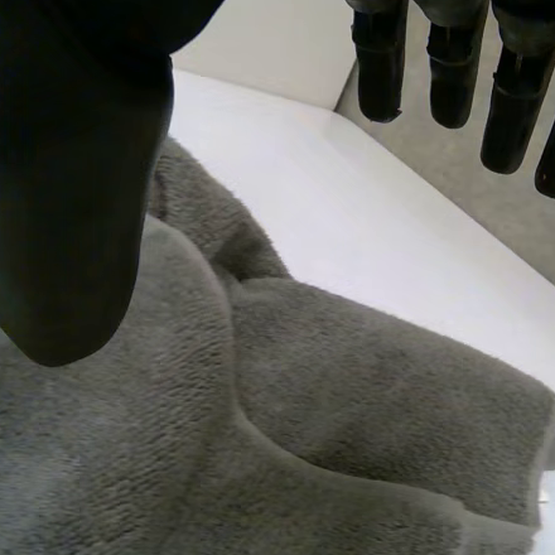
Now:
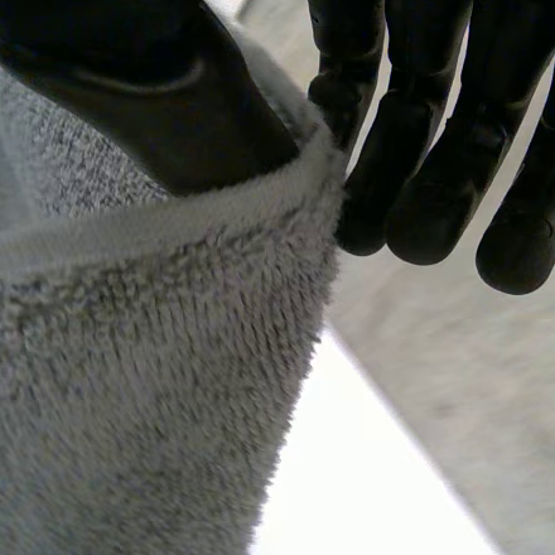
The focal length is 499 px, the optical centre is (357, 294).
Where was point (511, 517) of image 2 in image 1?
out of view
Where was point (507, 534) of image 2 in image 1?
out of view
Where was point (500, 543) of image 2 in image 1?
out of view
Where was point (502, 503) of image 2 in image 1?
out of view
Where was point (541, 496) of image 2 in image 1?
out of view
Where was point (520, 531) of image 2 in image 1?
out of view
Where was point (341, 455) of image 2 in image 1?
out of view
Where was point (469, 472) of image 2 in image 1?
out of view
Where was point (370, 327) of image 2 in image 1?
out of view
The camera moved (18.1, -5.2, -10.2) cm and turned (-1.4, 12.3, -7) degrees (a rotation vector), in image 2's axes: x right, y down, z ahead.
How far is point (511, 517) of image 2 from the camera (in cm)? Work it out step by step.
Match in image 1: out of view, so can't triangulate
Depth ~ 67.9 cm
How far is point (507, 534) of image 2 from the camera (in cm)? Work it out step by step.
Match in image 1: out of view, so can't triangulate
Depth ~ 68.3 cm
